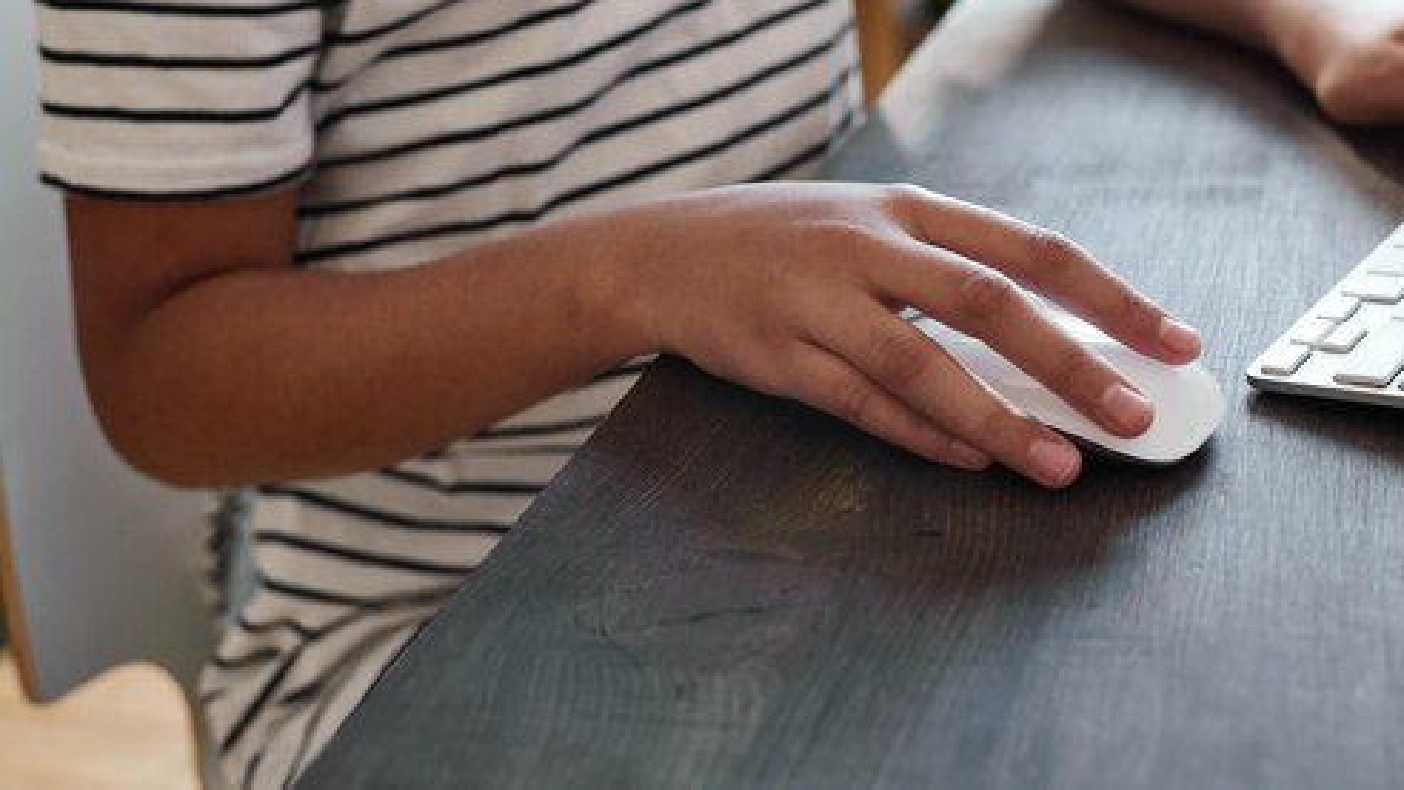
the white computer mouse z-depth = 33.3 in
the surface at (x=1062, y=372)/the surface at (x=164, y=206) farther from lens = The surface at (x=164, y=206)
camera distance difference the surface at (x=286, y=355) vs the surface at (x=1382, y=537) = 6.1 in
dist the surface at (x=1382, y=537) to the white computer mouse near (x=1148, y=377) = 3.5 in
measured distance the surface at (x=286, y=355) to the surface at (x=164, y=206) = 2.7 in
